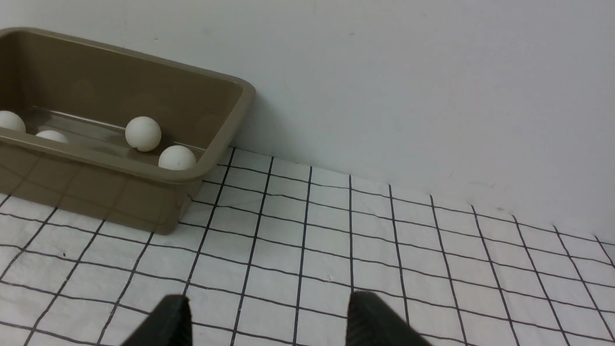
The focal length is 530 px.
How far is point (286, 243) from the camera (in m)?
0.53
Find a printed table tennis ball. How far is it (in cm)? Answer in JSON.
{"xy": [142, 128], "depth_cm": 59.4}
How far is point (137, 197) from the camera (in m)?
0.47
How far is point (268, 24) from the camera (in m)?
0.57
